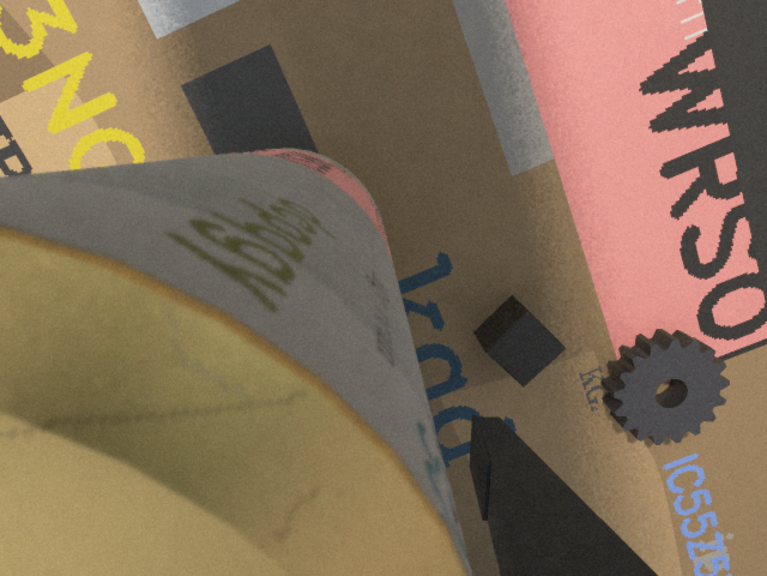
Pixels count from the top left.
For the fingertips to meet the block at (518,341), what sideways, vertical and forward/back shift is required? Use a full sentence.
The gripper-frame move from the fingertips to the block at (518,341) is 0.026 m right, 0.028 m up and 0.007 m forward.
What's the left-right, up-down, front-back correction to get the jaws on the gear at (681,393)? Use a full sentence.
Measured from the fingertips in the gripper frame, the gear at (681,393) lies 0.082 m right, 0.005 m up and 0.019 m forward.
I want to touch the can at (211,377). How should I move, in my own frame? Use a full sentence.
Using the gripper's own axes, the move from the fingertips to the can at (211,377) is 0.017 m left, 0.077 m up and 0.108 m back.
